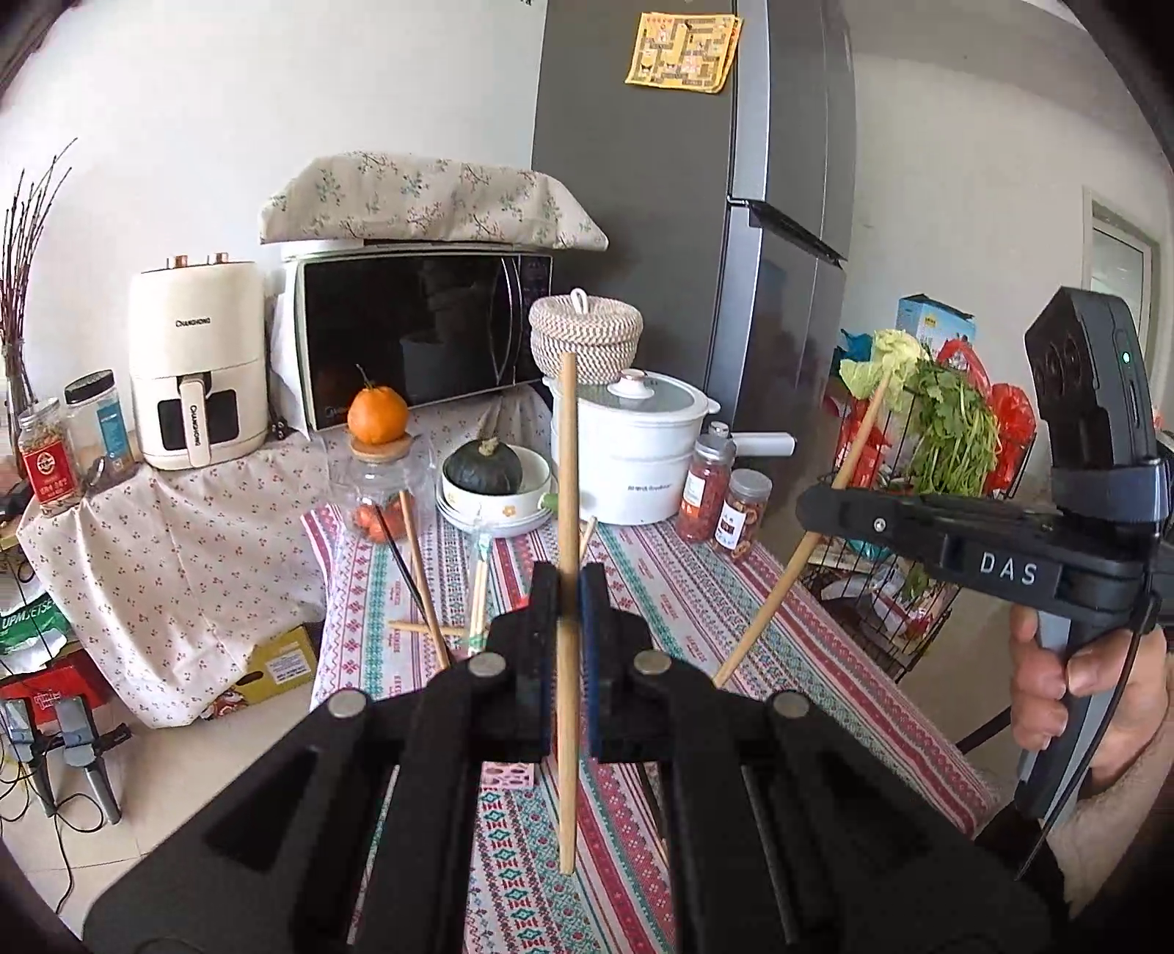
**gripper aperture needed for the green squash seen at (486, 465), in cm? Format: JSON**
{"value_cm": 7.3}

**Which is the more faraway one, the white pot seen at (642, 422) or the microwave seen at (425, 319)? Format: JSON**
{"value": "microwave"}

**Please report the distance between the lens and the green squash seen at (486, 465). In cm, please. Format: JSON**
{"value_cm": 58.0}

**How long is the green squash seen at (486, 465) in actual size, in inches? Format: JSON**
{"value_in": 4.2}

